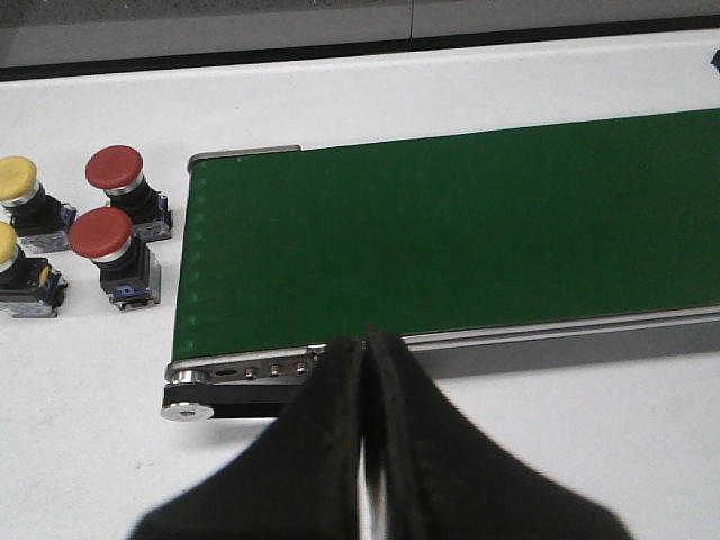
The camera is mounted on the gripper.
Q: To drag the red button @ (x=114, y=168) toward the middle of the image, which side of it do you hold, left or right?
(A) right (B) left
A: A
Q: If the red button @ (x=114, y=168) were dragged vertically to the bottom of the photo, would the bottom-right quarter contain it?
(A) no (B) yes
A: A
